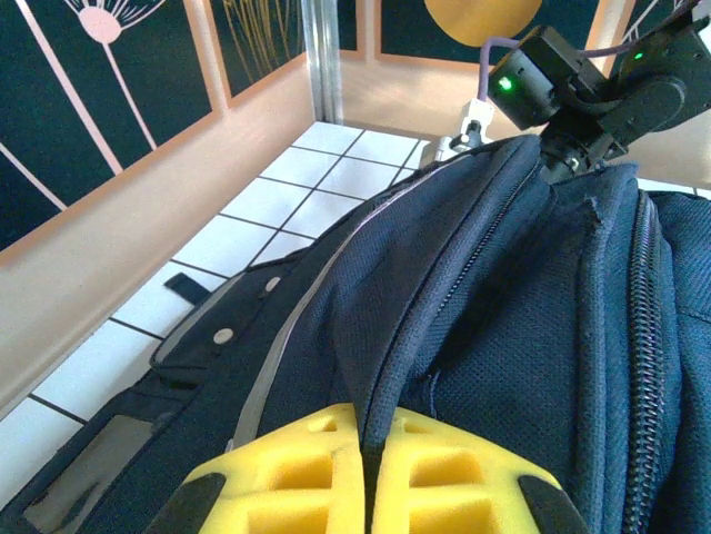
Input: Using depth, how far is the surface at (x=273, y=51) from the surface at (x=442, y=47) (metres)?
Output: Estimated: 0.265 m.
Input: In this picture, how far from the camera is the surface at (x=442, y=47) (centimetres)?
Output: It's 69.1 cm away.
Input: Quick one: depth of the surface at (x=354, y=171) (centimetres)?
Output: Looks like 67.1 cm.
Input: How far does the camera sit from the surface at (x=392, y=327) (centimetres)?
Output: That's 8.8 cm.
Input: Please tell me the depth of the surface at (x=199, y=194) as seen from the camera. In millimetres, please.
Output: 594 mm.
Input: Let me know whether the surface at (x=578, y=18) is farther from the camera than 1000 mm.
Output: No.
